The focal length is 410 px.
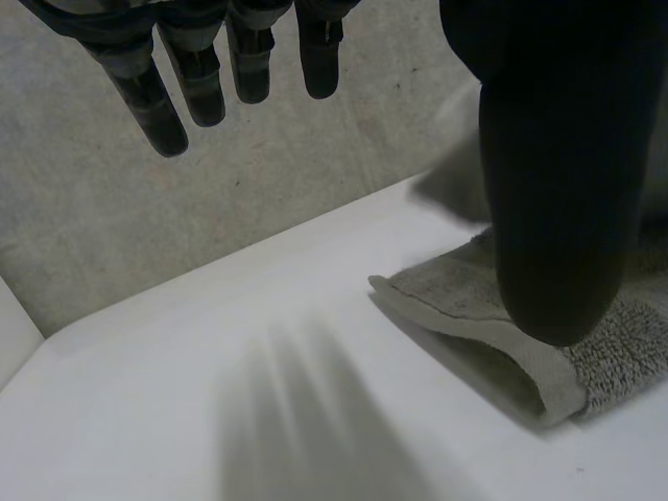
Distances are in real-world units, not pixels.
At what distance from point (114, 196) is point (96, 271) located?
0.387 feet

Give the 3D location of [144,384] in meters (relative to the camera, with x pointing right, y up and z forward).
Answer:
(-0.184, -0.126, 0.393)

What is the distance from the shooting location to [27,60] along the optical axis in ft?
1.744

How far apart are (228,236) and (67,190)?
0.233 m

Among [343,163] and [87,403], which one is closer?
[87,403]

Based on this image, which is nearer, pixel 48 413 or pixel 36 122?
pixel 48 413

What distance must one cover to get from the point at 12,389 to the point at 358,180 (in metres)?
0.551

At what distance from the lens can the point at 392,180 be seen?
2.352 feet

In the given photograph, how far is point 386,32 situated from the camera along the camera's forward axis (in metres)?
0.656

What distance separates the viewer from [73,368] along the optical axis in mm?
469

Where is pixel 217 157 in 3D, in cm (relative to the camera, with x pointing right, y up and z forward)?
(-18.0, 14.9, 62.7)

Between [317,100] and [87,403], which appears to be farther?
[317,100]

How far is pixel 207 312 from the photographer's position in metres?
0.493

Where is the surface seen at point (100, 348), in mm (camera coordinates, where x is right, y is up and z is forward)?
(-286, -115, 497)

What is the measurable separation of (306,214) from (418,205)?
197 millimetres

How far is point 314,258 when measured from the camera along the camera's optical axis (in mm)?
525

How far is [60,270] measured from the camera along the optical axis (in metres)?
0.600

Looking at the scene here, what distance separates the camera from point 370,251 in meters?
0.486

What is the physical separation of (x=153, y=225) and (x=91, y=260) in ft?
0.341

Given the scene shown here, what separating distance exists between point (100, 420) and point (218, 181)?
37.8cm

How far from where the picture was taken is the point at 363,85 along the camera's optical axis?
2.180 ft
